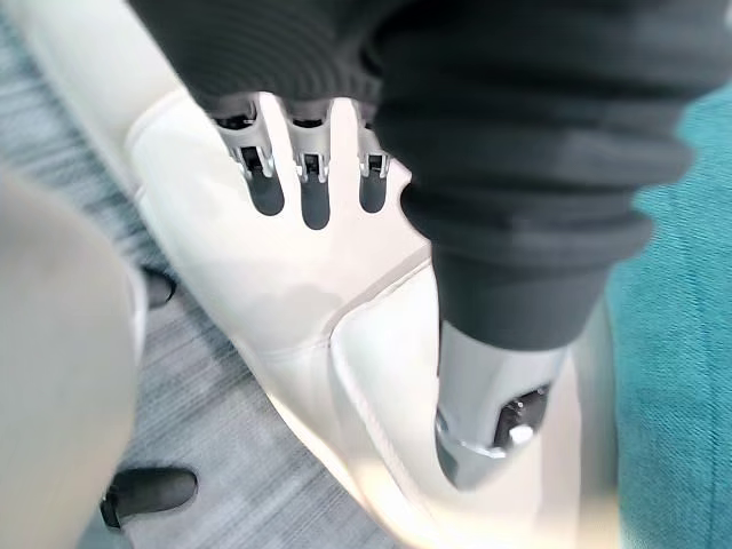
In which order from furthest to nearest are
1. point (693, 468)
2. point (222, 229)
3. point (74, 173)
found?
point (74, 173) → point (222, 229) → point (693, 468)

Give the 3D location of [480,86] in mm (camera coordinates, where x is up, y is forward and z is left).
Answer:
(26, 47, -14)

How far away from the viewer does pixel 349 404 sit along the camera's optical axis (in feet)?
0.857

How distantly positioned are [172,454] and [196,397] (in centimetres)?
9.1

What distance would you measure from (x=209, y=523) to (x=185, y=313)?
349 mm

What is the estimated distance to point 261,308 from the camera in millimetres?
277

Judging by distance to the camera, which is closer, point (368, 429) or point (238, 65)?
point (238, 65)

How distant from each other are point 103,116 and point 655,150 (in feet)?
1.327

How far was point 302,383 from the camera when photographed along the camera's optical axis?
0.930 ft

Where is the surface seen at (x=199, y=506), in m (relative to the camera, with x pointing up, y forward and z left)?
(-0.365, 0.568, 0.288)

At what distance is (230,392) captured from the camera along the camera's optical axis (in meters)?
0.604

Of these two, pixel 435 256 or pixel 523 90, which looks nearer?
pixel 523 90

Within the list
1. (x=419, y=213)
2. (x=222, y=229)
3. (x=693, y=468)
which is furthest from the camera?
(x=222, y=229)

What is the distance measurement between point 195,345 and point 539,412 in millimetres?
619

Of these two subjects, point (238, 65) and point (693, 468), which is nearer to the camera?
point (238, 65)

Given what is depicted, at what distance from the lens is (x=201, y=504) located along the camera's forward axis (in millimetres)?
570

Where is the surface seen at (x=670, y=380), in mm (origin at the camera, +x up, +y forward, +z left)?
(-57, 204, -174)

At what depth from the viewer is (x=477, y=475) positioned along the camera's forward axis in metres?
0.084

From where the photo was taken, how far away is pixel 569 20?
3.9 cm

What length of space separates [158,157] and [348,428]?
259 mm

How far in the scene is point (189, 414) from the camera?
1.879 ft

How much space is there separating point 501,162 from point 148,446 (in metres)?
0.673

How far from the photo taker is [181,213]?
0.280 meters
